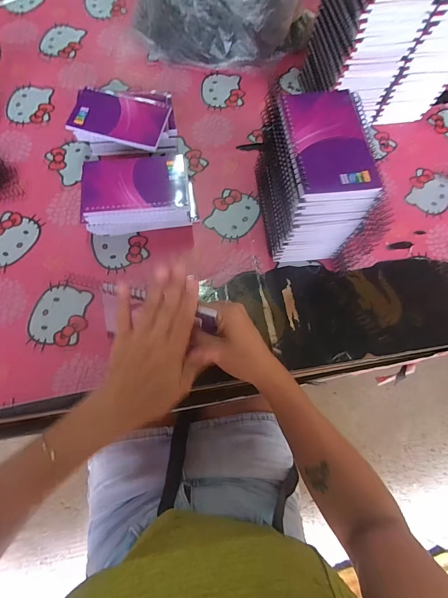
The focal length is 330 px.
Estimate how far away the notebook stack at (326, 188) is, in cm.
41.0
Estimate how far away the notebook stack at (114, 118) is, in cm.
48.9
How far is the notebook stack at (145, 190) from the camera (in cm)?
45.1
